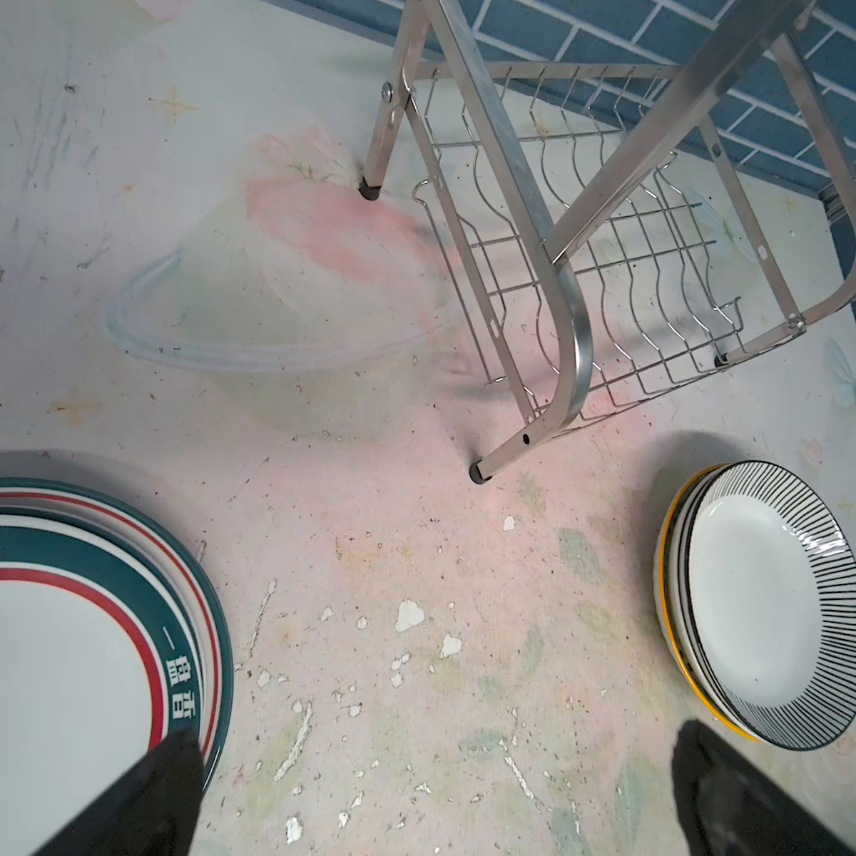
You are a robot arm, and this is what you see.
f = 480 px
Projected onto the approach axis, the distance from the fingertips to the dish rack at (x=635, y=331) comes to 39.1 cm.
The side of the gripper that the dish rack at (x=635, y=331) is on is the right.
